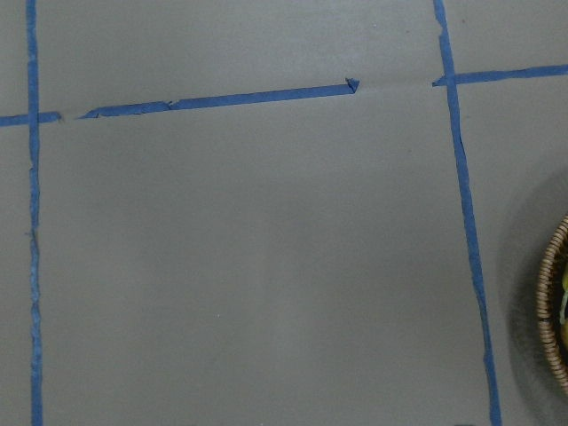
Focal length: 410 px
- How far back from the lens is the point at [545, 169]? A rough figure will do.
- 0.38 m.
- What distance separates the point at [281, 234] from the point at [269, 398]? A rough figure will do.
- It's about 0.14 m.
- Based on this photo, what's the distance between the point at [230, 286] and the point at [458, 165]? A rough figure will do.
- Close to 0.24 m.
- how far away is the point at [269, 398] from the camera in this shot
A rough figure will do.
- About 0.35 m from the camera.
- Between the point at [509, 391] and the point at [220, 160], how far is it? A rough figure will do.
- 0.33 m
